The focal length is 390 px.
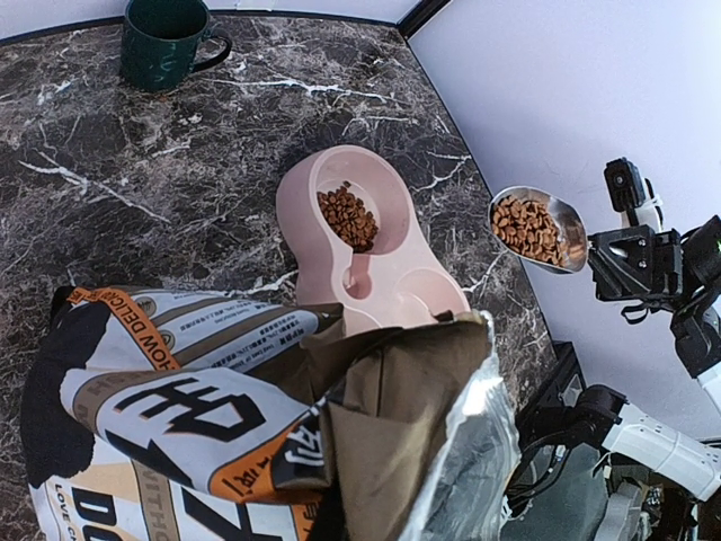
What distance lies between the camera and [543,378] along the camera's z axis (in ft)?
1.961

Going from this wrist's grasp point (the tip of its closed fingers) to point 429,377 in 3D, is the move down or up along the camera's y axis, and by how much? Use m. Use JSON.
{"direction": "up", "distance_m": 0.030}

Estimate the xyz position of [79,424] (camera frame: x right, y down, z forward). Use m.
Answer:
(-0.098, 0.055, 0.108)

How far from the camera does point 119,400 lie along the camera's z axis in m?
0.105

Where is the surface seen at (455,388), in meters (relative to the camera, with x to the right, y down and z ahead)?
(0.023, 0.026, 0.082)

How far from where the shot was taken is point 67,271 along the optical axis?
0.273 metres

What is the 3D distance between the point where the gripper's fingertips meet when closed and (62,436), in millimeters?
108

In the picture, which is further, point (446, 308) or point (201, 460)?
point (446, 308)

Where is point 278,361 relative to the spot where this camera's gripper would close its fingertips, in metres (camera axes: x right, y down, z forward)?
(-0.038, -0.010, 0.092)

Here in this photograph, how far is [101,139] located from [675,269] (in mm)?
561

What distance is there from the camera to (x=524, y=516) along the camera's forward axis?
1.612 ft

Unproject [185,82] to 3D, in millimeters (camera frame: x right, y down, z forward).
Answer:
(-189, -216, 379)

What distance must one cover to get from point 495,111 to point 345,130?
0.337 m

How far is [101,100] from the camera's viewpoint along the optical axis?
32.0cm

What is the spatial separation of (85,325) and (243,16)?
0.492 m

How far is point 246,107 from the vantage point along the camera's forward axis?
0.415 m

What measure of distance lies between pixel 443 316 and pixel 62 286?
0.403 meters

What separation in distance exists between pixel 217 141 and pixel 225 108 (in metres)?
0.048

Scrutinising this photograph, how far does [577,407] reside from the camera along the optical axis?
45.9cm

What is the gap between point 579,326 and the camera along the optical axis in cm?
66.5

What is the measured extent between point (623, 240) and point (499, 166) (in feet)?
1.374

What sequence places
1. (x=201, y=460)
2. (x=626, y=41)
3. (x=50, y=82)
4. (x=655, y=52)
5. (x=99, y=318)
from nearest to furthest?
(x=201, y=460), (x=99, y=318), (x=50, y=82), (x=655, y=52), (x=626, y=41)

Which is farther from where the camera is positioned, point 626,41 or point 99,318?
point 626,41

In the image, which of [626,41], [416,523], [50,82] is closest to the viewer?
[416,523]

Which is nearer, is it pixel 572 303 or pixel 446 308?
pixel 446 308

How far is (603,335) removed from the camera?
63.0cm

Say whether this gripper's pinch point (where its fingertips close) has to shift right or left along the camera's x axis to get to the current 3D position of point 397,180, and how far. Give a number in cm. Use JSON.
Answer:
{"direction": "right", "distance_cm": 5.2}
